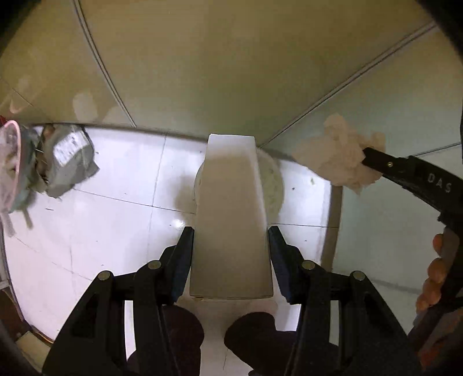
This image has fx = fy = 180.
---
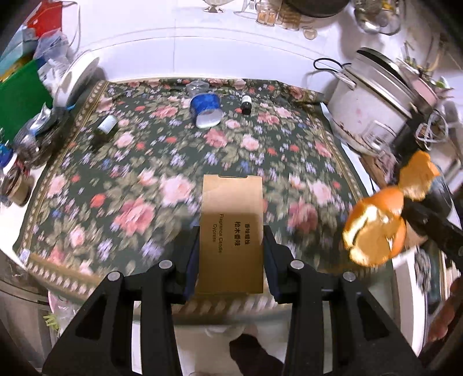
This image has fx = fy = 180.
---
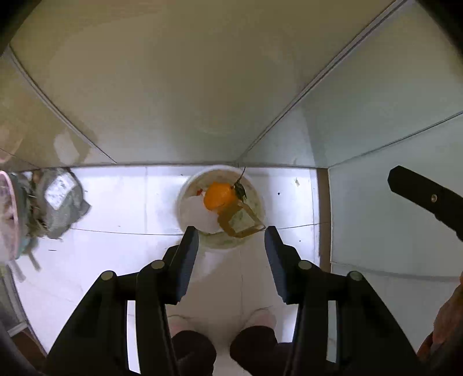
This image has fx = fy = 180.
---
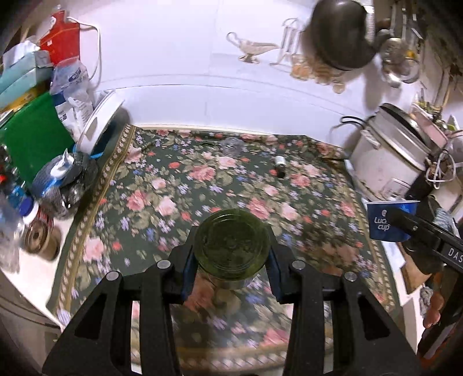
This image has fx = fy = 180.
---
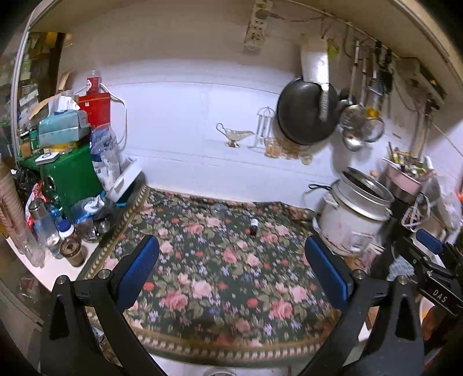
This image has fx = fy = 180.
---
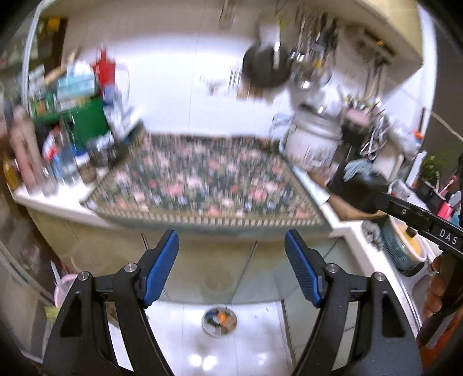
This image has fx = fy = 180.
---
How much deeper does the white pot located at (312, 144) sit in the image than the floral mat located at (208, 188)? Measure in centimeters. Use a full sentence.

The depth gap between the floral mat located at (208, 188) and the farther white pot located at (312, 144) is 11.7 cm.

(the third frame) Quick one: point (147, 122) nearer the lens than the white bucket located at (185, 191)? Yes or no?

Yes

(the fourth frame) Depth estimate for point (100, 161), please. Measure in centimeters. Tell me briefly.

Measured from the camera, point (100, 161) is 33.5 cm away.

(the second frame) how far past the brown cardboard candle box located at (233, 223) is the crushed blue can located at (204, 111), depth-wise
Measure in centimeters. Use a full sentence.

Measured from the camera, the crushed blue can located at (204, 111) sits behind the brown cardboard candle box located at (233, 223) by 21.3 cm.

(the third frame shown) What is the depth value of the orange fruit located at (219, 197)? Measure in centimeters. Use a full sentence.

The orange fruit located at (219, 197) lies at roughly 38.0 cm from the camera.

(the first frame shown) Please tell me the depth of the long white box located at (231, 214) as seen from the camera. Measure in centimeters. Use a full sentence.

The long white box located at (231, 214) sits 12.6 cm from the camera.

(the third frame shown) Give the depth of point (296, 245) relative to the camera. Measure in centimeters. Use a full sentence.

From where the picture was taken, point (296, 245) is about 56.4 cm away.

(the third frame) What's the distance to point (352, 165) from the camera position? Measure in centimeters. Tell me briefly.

Point (352, 165) sits 45.4 cm from the camera.

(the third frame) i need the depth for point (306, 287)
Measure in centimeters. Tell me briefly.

The z-distance from the camera to point (306, 287) is 6.1 cm.

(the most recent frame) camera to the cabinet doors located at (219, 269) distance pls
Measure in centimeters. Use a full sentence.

By my estimate, the cabinet doors located at (219, 269) are 58.5 cm from the camera.

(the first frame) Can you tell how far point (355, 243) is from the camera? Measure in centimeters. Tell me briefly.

The z-distance from the camera to point (355, 243) is 43.9 cm.

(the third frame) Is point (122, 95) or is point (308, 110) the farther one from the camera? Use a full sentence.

Measured from the camera, the farther of point (122, 95) and point (308, 110) is point (308, 110).

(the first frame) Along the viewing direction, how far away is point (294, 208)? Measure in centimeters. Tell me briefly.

The distance from the camera to point (294, 208) is 55.7 cm.

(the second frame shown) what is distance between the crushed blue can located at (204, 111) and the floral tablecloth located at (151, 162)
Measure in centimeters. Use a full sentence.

distance from the crushed blue can located at (204, 111) to the floral tablecloth located at (151, 162) is roughly 14.0 cm

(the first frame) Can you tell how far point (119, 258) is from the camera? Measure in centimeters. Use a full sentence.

By my estimate, point (119, 258) is 41.4 cm from the camera.

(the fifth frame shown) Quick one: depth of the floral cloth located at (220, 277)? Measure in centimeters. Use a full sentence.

The distance from the camera to the floral cloth located at (220, 277) is 42.5 cm.

